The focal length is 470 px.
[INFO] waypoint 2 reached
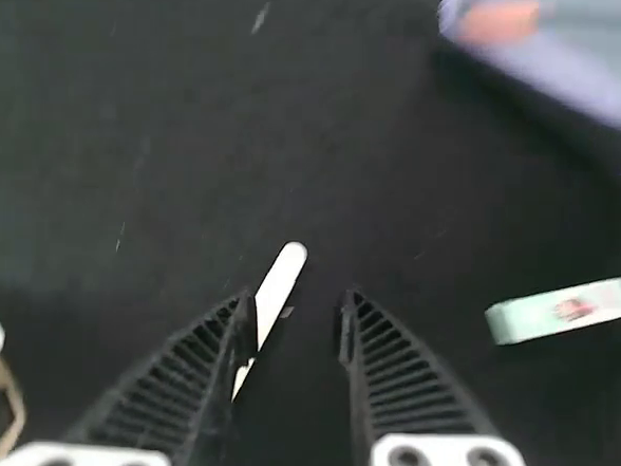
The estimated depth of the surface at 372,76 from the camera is 24.4 cm.
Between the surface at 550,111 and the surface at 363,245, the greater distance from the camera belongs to the surface at 550,111.
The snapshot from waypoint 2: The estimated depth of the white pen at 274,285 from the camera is 20.5 cm.
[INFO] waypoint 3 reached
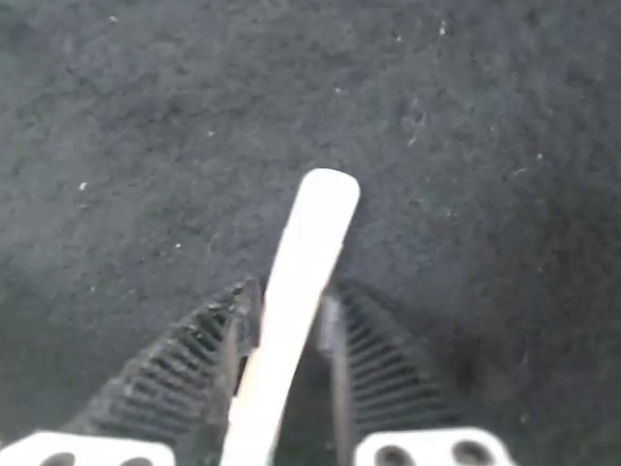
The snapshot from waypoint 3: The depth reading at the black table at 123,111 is 12.0 cm.
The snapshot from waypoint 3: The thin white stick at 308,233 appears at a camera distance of 12.7 cm.
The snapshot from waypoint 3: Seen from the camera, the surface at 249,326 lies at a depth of 12.2 cm.
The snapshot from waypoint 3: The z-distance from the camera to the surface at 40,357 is 13.3 cm.
